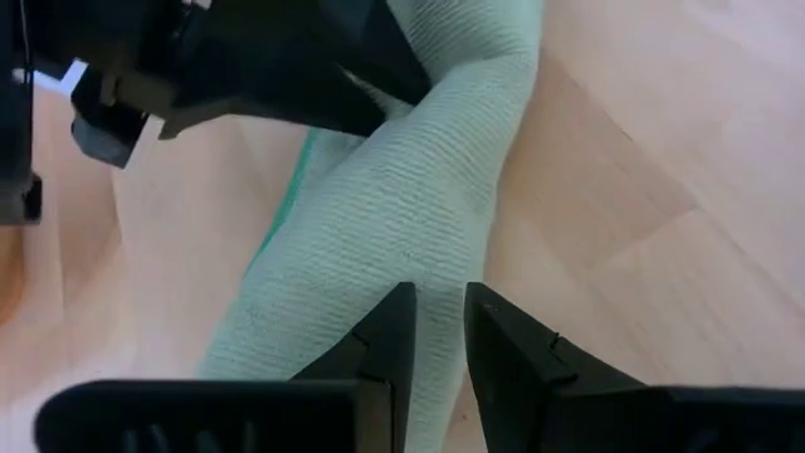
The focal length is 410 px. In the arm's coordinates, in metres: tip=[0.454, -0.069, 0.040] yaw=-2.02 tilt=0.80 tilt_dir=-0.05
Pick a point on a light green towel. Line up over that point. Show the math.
Light green towel: pixel (384, 224)
Spot straight below the gripper: (456, 309)
Offset right in the picture ~ -0.017 m
Offset up in the picture ~ 0.024 m
Picture right, in the arm's axes = (cos(yaw), sin(yaw)) = (cos(-2.02), sin(-2.02)) = (-0.434, -0.901)
Picture up, in the arm's axes = (-sin(yaw), cos(yaw)) = (0.901, -0.434)
Move = offset right * picture right + offset up * picture up = -0.017 * (-0.434, -0.901) + 0.024 * (0.901, -0.434) = (0.029, 0.005) m
Goal = tip + move = (0.454, -0.069) + (0.029, 0.005) = (0.483, -0.064) m
Length of the move = sqrt(0.029**2 + 0.005**2) = 0.029 m
Lined up already (within 0.02 m)? 0.029 >= 0.02, so no
